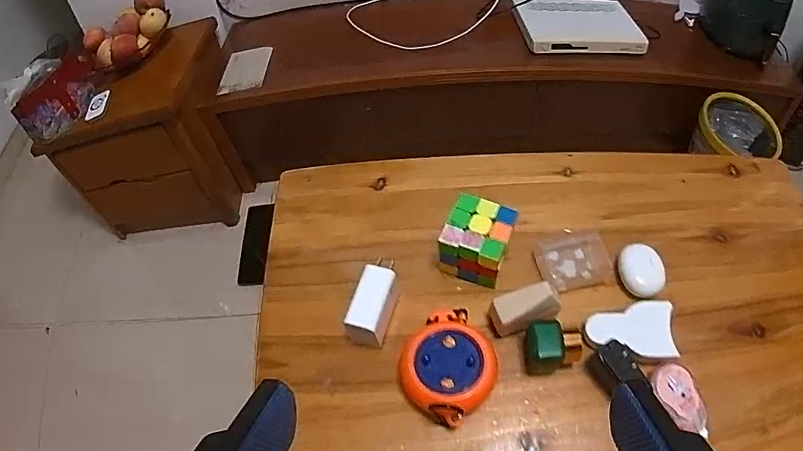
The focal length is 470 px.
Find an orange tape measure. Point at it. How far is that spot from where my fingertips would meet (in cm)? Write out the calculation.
Where the fingertips would meet: at (447, 383), depth ≈ 13.1 cm
Orange tape measure: at (448, 365), depth ≈ 35.1 cm
Forward = object depth - fingertip depth = 35.1 - 13.1 = 22.0 cm
Right of the fingertips ≈ 0.0 cm
Down from the fingertips ≈ 4.4 cm
Distance = √(forward² + right² + down²) = √(22.0² + 0.0² + 4.4²) = 22.4 cm
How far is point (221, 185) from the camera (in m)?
1.140
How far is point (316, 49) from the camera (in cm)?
107.5
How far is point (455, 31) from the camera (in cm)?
109.5
